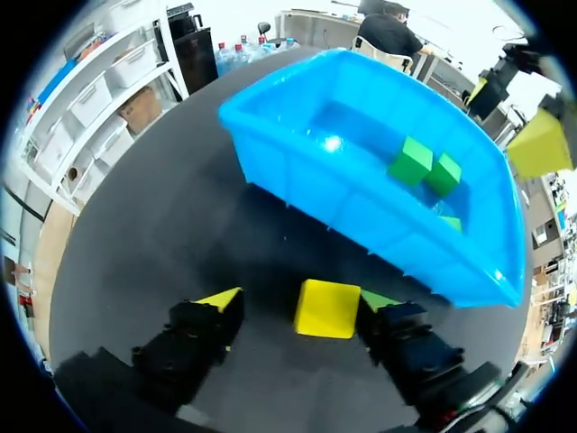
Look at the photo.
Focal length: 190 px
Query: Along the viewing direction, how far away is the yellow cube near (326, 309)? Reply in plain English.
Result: The distance between the camera and the yellow cube near (326, 309) comes out to 3.5 inches.
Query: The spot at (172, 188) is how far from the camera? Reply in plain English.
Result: Measured from the camera, the spot at (172, 188) is 5.6 inches away.
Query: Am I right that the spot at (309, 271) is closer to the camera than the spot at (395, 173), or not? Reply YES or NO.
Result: YES
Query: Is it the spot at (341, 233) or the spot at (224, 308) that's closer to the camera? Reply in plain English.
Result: Between the spot at (341, 233) and the spot at (224, 308), the lens is nearest to the spot at (224, 308).
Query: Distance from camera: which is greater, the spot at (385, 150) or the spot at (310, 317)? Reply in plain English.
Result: Of the spot at (385, 150) and the spot at (310, 317), the one sitting further away is the spot at (385, 150).
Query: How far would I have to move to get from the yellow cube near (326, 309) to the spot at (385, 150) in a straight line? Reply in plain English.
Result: The distance from the yellow cube near (326, 309) to the spot at (385, 150) is 6.3 inches.
